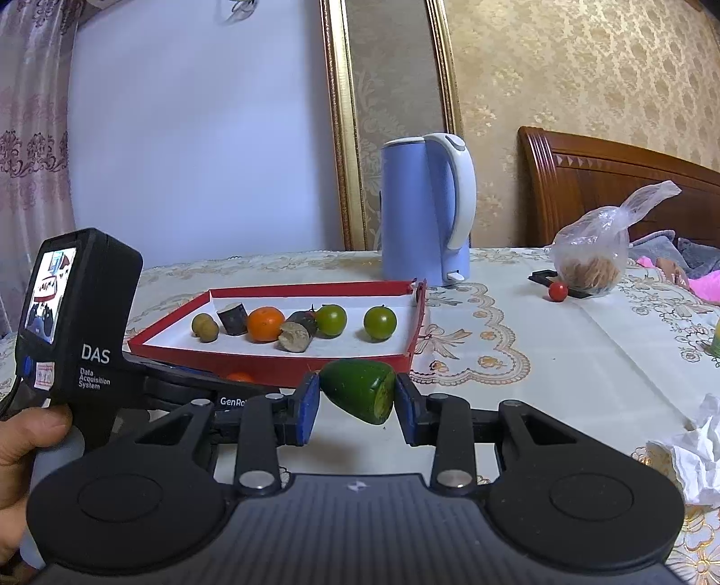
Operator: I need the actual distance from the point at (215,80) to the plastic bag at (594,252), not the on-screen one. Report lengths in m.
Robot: approx 1.268 m
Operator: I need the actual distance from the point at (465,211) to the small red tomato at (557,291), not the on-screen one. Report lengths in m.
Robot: approx 0.167 m
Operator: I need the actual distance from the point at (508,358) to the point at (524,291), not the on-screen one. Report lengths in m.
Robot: approx 0.197 m
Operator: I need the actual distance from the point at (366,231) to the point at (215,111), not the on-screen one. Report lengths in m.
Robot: approx 0.718 m
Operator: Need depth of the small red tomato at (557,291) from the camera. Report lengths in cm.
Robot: 39.4 cm.
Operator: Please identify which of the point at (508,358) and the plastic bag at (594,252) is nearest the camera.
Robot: The point at (508,358) is nearer.
